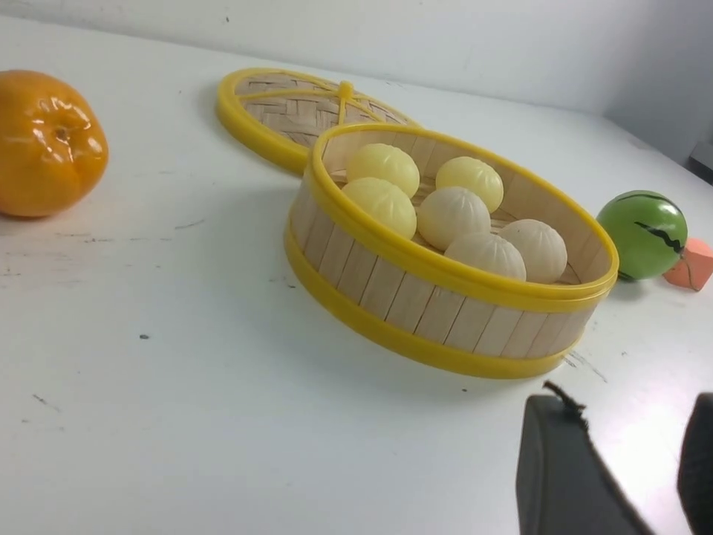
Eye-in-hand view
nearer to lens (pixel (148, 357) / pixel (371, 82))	pixel (148, 357)
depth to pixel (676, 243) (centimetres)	55.0
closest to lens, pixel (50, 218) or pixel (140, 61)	pixel (50, 218)
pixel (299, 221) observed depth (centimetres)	43.0
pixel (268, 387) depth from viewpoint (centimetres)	33.4
